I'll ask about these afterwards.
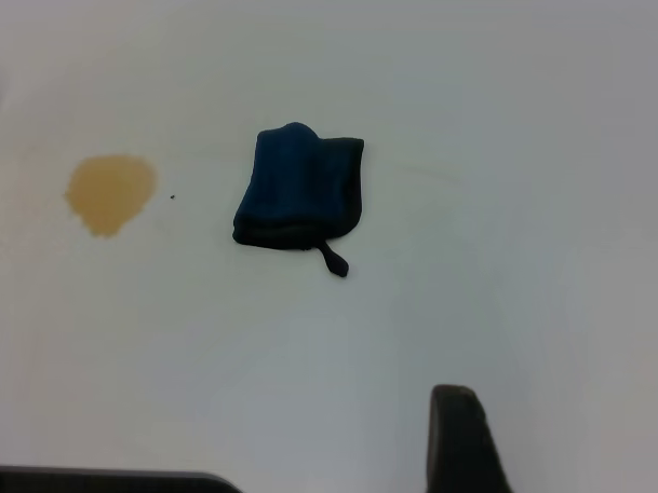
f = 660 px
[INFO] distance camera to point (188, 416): 18.8 inches
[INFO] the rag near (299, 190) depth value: 22.3 inches
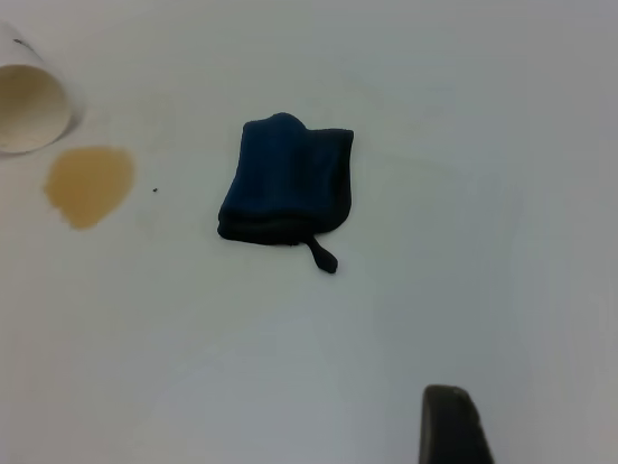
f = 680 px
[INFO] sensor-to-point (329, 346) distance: 19.6 inches
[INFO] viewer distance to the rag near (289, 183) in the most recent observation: 22.3 inches
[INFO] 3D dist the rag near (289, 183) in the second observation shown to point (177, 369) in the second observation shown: 6.9 inches
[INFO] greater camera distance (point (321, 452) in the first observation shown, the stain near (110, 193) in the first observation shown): The stain near (110, 193) in the first observation shown
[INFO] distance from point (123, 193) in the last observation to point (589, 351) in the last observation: 15.5 inches
